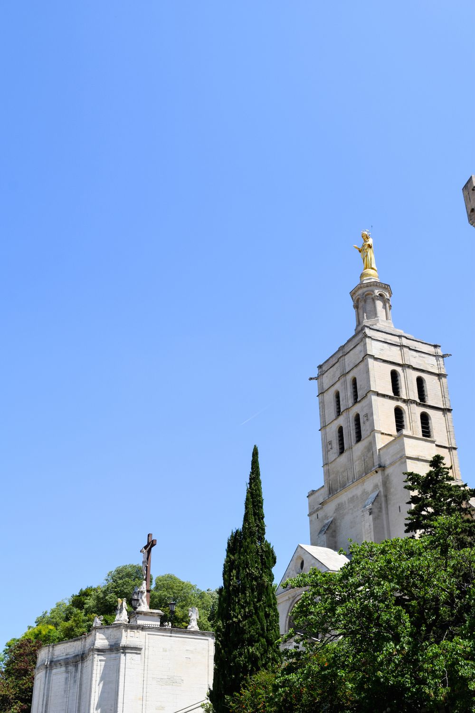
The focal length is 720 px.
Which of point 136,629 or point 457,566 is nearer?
point 457,566

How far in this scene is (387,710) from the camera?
1747cm

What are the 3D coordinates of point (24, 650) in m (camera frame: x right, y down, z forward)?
(-13.15, 18.15, 44.47)

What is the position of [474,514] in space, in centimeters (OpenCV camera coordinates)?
(1207, 801, 3656)

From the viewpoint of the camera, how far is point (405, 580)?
685 inches

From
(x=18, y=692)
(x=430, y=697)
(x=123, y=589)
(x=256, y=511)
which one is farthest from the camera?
(x=123, y=589)

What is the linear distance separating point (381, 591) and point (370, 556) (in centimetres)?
168

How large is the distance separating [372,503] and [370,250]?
838 inches

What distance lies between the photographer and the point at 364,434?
45125 mm

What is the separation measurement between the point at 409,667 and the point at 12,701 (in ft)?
107

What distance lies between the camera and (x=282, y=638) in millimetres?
20406

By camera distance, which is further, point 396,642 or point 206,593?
point 206,593

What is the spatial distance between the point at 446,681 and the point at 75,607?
46167mm

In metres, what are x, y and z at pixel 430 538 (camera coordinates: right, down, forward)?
(4.98, 4.70, 18.53)

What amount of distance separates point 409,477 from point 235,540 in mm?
9429

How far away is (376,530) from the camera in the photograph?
130 feet

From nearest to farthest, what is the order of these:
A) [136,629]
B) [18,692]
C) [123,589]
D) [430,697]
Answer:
[430,697], [136,629], [18,692], [123,589]

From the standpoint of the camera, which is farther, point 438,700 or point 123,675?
point 123,675

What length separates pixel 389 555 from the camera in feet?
58.2

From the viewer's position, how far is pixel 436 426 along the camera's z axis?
1820 inches

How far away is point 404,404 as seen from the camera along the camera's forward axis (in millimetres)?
46094

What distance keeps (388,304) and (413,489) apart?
2511cm

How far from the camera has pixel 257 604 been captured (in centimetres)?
2308
